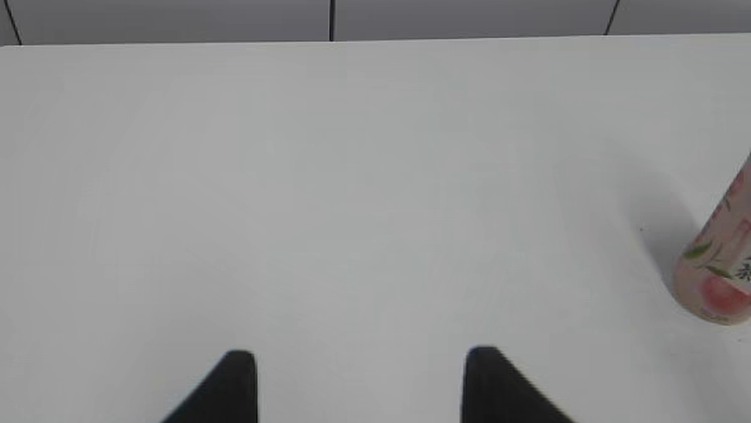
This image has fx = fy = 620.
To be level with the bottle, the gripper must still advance 30 centimetres.
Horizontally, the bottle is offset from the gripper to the right.
